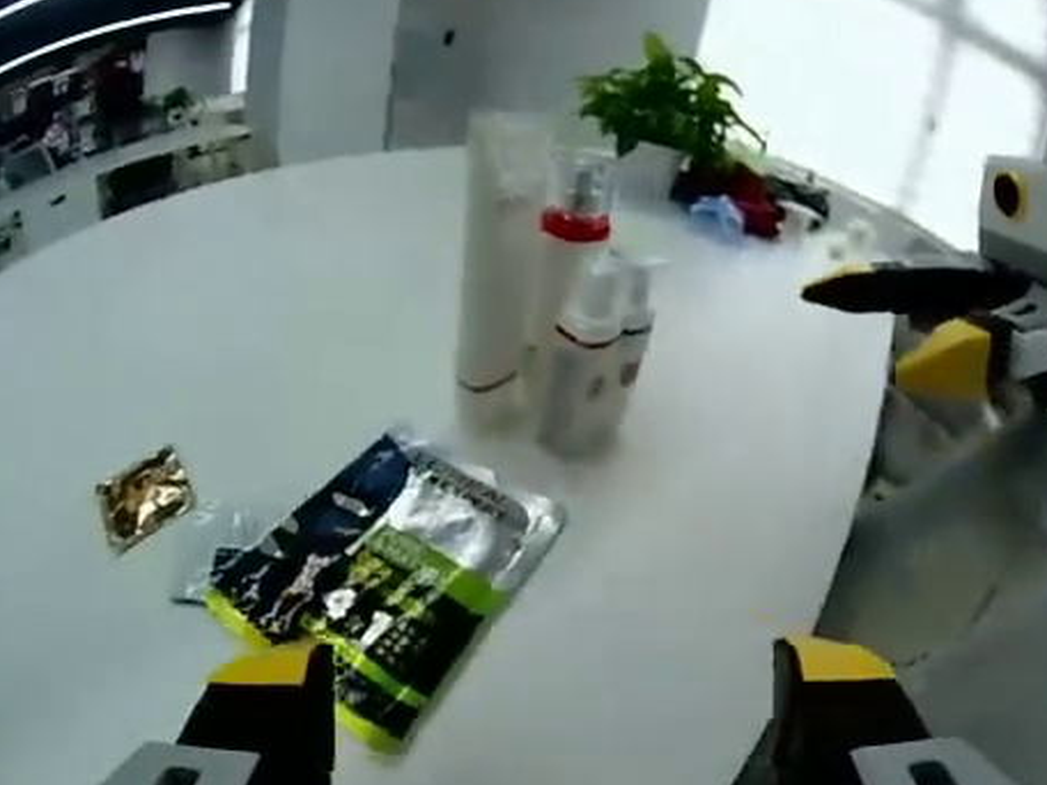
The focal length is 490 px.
> Do you think the bottle near (579, 354) or the plant near (671, 104) is closer to the camera?
bottle
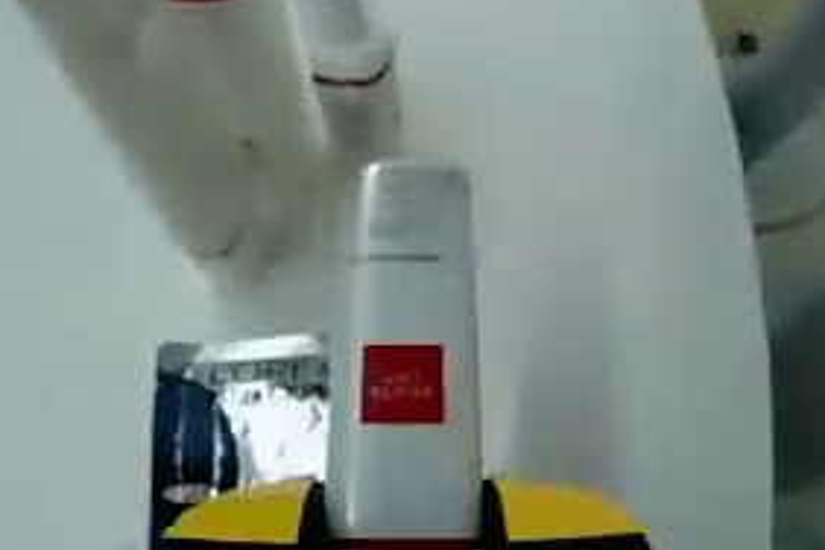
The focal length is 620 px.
> Do you think the small red square label near (402, 375) or the small white bottle near (352, 51) is closer to the camera?
small red square label
